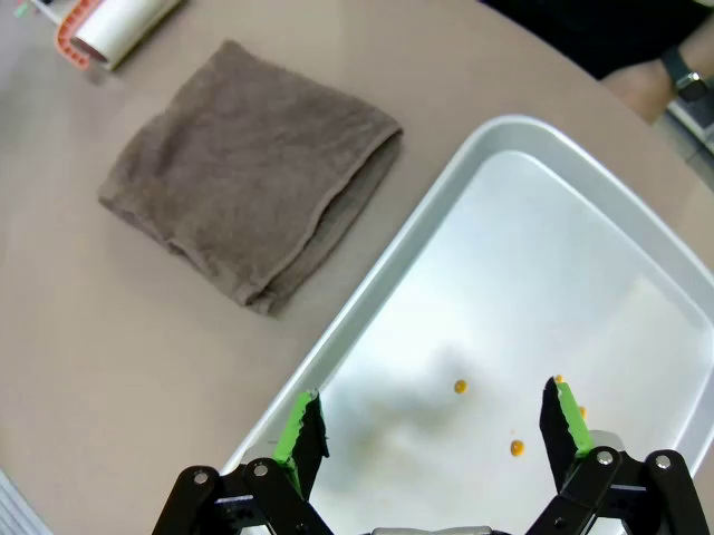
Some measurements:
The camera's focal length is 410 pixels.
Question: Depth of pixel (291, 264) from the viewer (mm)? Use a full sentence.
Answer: The distance from the camera to pixel (291, 264) is 242 mm.

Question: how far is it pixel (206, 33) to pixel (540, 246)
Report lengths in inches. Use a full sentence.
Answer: Taking depth into account, pixel (206, 33) and pixel (540, 246) are 12.3 in apart.

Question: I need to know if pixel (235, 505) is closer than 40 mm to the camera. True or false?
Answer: False

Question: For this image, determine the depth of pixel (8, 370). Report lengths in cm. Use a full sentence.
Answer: Pixel (8, 370) lies at roughly 24.5 cm from the camera.

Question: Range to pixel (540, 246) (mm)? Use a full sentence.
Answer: The distance between the lens and pixel (540, 246) is 252 mm.

